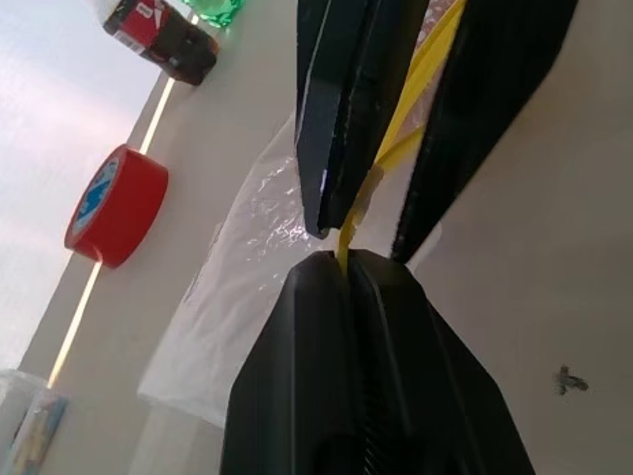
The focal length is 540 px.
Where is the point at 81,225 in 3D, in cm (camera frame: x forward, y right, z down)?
(49.9, -22.2, -1.1)

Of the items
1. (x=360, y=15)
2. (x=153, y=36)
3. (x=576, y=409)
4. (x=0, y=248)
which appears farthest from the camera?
(x=0, y=248)

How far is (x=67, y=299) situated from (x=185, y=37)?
324mm

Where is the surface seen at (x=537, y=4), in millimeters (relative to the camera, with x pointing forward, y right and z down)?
(86, 35, -37)

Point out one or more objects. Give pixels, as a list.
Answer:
- yellow seal strip (405, 106)

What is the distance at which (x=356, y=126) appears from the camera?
9.8 centimetres

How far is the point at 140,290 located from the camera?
17.62 inches

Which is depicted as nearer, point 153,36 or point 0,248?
point 153,36

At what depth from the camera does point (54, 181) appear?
2.761 ft

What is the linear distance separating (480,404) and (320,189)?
0.05 meters

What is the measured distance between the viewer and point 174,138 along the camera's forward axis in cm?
58.2

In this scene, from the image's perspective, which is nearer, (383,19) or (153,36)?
(383,19)

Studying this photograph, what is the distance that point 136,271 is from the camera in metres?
0.48

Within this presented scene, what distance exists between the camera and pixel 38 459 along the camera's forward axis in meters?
0.43

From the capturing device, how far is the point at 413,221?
0.309ft

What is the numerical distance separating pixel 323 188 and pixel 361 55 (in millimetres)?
24

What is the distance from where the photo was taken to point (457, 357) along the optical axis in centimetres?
6.9
